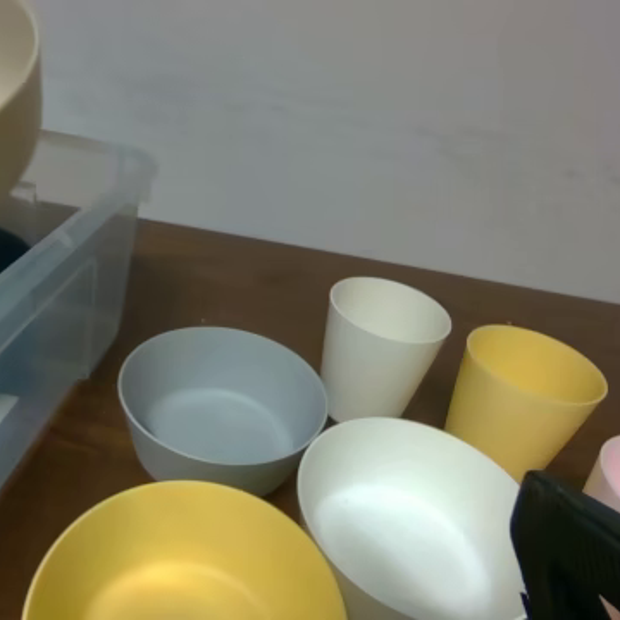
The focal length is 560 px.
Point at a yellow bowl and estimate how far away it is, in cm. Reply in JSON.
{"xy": [183, 550], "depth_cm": 26.2}
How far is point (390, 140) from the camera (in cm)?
55.4
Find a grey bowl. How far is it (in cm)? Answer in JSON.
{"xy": [221, 393], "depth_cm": 38.0}
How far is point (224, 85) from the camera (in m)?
0.544
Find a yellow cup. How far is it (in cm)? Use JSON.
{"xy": [512, 412], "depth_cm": 29.9}
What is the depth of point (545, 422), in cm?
29.6
